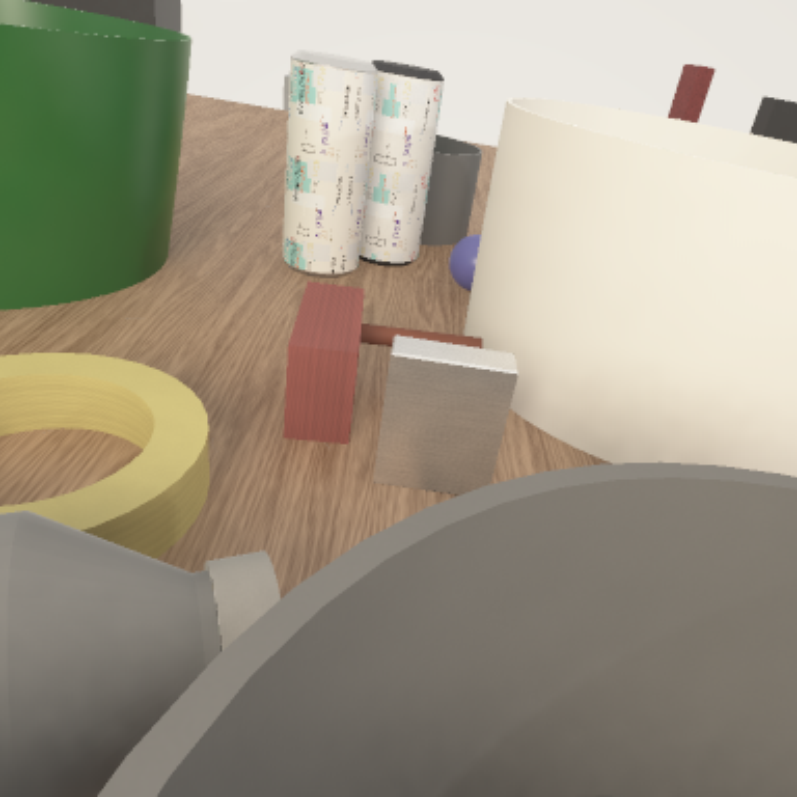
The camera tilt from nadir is 60°.
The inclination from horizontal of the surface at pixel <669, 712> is 84°.
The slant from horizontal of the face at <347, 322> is 0°.
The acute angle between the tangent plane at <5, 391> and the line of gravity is 0°.
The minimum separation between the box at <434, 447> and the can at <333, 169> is 0.207 meters.
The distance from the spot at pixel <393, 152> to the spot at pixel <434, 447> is 0.271 meters.
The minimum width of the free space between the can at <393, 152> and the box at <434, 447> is 0.245 meters.
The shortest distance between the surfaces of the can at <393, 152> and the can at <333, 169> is 0.009 meters.
